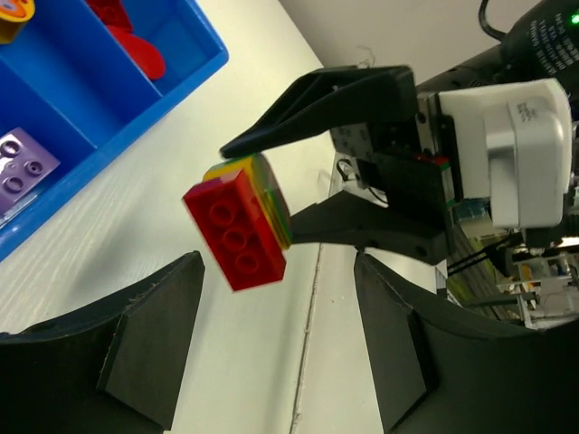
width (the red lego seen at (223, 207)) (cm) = 3.4
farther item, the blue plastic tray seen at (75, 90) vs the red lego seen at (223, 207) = blue plastic tray
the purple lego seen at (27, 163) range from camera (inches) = 8.5
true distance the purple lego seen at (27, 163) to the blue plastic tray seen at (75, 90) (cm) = 10.9
